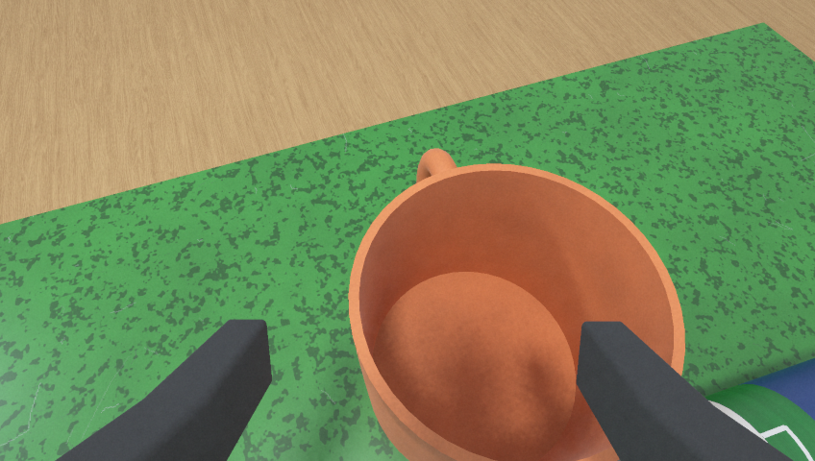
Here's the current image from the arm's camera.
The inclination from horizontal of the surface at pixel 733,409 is 47 degrees.
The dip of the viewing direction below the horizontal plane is 59 degrees.
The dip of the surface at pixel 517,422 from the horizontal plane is 0 degrees.
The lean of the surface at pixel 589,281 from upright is 0 degrees.
